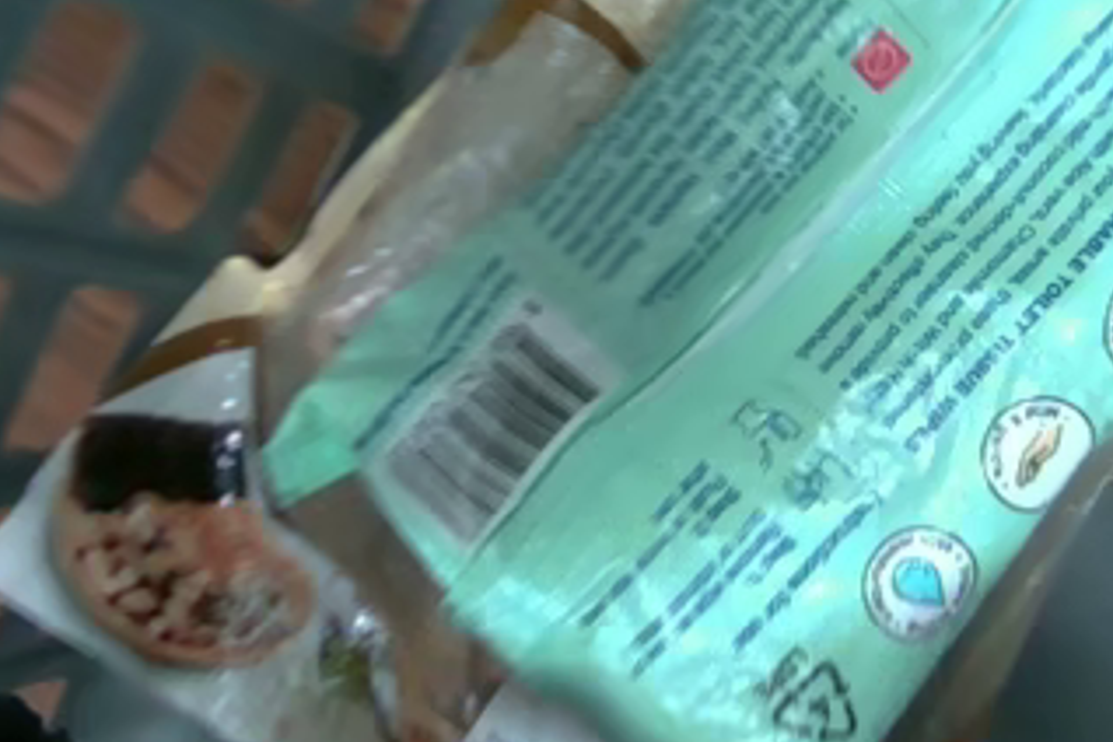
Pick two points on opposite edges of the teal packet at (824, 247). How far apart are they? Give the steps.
Physical size ≈ 6.4 cm
Opposite edges: (641, 79), (1072, 474)
Apparent size = √((1072 - 641)² + (474 - 79)²) = 585 px
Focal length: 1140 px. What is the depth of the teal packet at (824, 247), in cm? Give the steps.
Depth = focal length · physical size / apparent size = 1140 · 6.4 / 585 = 12.5 cm
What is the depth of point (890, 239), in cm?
12.5
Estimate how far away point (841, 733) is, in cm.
12.6
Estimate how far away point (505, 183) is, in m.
0.147
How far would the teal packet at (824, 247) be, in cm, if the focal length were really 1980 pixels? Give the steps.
Depth = focal length · physical size / apparent size = 1980 · 6.4 / 585 = 21.7 cm
